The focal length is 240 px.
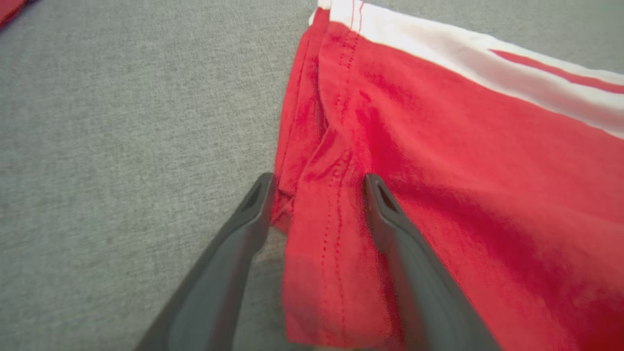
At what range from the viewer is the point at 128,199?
0.294 ft

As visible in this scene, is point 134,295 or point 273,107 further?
point 273,107

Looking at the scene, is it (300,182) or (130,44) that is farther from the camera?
(130,44)

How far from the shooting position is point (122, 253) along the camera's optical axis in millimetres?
82

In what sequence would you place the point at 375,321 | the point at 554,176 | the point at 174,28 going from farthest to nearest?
1. the point at 174,28
2. the point at 554,176
3. the point at 375,321

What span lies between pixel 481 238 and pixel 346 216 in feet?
0.180

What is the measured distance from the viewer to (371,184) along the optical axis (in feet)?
0.306

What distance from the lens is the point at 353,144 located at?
105mm

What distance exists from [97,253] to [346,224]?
90mm

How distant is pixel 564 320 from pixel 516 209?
0.045 metres

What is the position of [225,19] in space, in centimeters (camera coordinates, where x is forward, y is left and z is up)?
(13.8, 5.0, 8.7)

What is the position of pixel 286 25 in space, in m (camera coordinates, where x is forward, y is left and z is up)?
(0.141, 0.015, 0.085)

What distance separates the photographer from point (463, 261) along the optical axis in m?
0.090

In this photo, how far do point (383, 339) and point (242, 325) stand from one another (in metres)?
0.046

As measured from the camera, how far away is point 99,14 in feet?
0.430

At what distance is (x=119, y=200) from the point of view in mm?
89

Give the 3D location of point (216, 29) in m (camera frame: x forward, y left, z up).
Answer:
(0.133, 0.054, 0.078)

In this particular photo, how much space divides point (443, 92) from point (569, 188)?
0.073 m

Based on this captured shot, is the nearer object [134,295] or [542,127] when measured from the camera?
[134,295]

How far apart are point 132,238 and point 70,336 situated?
0.034 metres

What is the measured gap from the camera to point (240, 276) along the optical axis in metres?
0.067

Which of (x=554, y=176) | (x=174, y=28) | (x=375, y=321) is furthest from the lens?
(x=174, y=28)

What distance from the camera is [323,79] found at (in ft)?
0.372
